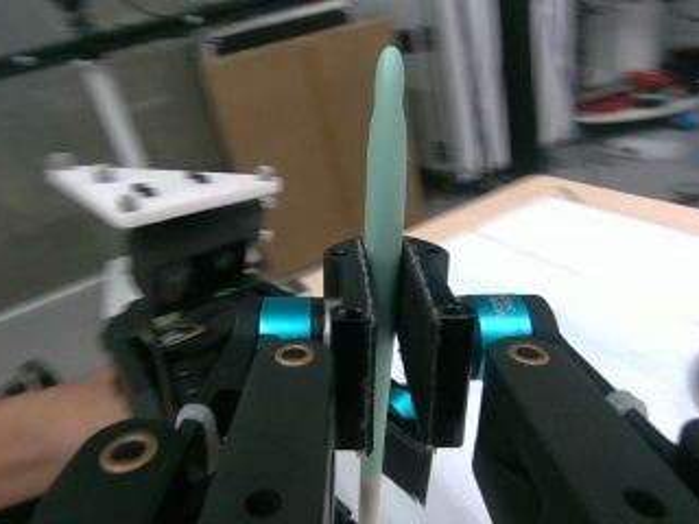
Could you tell me how far apart the spot at <66, 114> and the spot at <18, 284> really are? (Unit: meters)
Answer:
0.835 m
Is the spot at <75, 400> nearer to the point the photo was taken from than the spot at <215, 73>? True or false?
Answer:
true
how about the spot at <545, 204>, is it farther than 1.5 m from the camera
True or false?
Answer:
false
